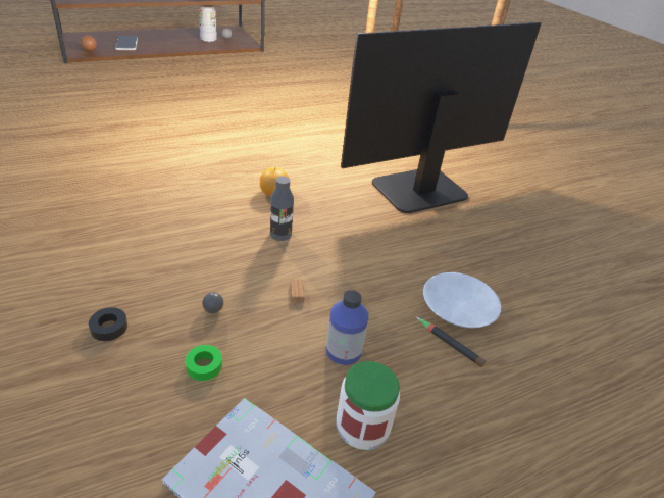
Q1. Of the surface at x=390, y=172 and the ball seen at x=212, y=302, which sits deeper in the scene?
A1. The surface at x=390, y=172.

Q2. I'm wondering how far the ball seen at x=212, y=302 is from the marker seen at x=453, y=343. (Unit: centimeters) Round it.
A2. 45 centimeters.

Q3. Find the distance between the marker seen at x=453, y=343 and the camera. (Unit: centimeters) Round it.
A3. 96 centimeters.

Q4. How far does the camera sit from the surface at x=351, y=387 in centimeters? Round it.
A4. 74 centimeters.

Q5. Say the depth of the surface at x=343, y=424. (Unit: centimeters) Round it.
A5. 78 centimeters.

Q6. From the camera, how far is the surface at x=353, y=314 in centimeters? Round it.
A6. 85 centimeters.

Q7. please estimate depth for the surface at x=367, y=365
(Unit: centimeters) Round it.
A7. 77 centimeters.

